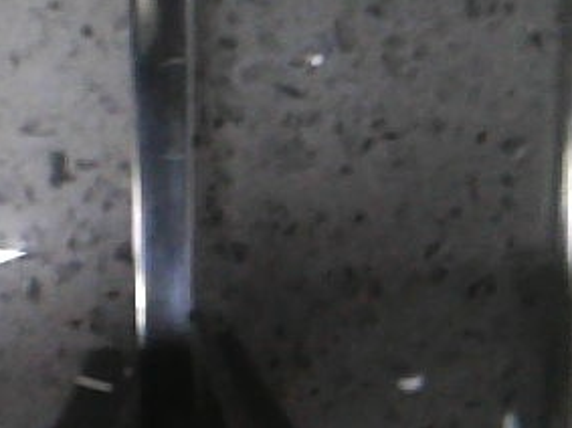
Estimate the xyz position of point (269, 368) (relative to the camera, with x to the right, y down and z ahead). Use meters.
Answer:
(-0.002, 0.019, 0.128)

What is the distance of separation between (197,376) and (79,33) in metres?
0.044

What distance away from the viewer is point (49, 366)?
0.408 feet

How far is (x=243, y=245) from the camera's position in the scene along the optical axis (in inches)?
4.94

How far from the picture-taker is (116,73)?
0.120m

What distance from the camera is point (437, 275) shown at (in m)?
0.129

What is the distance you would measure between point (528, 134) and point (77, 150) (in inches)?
2.19

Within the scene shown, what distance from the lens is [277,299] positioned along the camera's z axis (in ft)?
0.417

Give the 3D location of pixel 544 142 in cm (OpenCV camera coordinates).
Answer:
(3.2, -0.9, 12.9)

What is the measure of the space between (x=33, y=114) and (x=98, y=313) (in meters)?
0.026

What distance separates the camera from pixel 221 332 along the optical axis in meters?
0.127

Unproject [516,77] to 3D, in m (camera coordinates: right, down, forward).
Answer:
(0.028, -0.017, 0.127)

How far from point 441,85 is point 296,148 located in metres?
0.019

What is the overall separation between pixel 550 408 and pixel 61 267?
0.064m

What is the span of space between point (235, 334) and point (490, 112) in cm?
4.2

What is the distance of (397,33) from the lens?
0.124m

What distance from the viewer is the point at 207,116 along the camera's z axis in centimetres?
12.2

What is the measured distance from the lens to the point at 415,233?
0.128m
